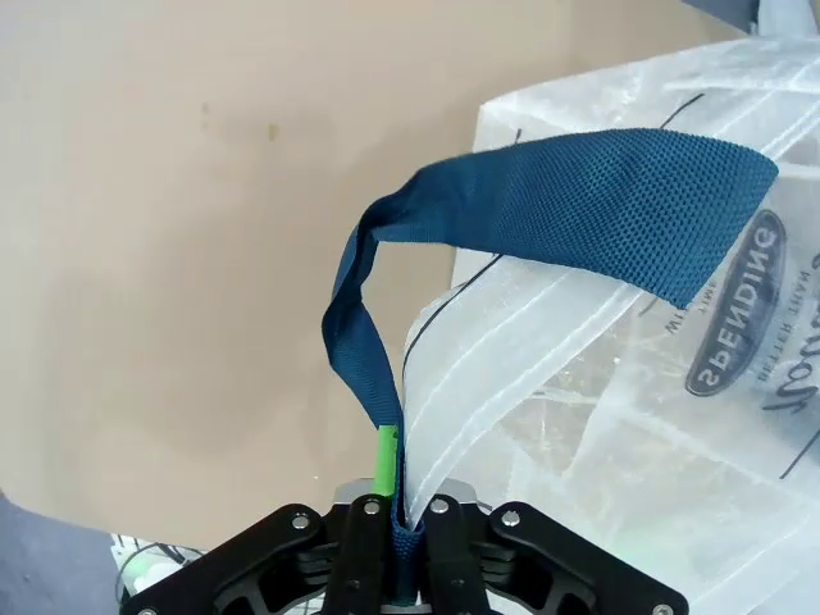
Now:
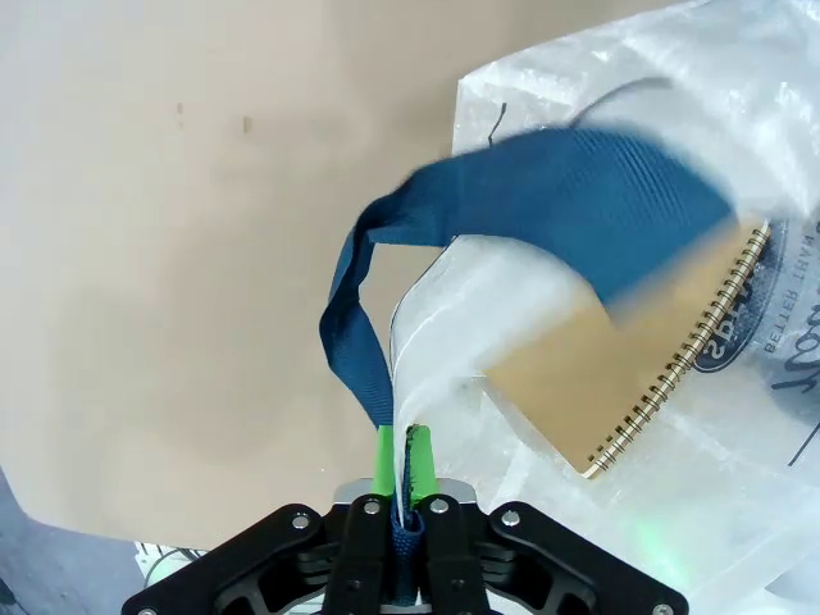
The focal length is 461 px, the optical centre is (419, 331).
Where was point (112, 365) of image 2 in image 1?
[107, 351]
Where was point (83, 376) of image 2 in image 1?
[77, 359]
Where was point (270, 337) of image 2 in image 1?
[270, 336]
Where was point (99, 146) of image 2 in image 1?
[115, 130]
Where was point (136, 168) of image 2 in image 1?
[151, 156]
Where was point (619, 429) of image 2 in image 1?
moved
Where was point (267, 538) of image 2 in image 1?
on the gripper
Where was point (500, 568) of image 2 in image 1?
on the gripper
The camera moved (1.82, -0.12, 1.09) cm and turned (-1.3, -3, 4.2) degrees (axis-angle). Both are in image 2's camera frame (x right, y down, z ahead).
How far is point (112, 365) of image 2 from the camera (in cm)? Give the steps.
Match in image 1: (107, 351)
Lens distortion: too large to triangulate
Estimated depth: about 35.3 cm
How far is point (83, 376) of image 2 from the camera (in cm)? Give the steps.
Match in image 1: (77, 359)
Lens distortion: too large to triangulate
Estimated depth: about 35.0 cm
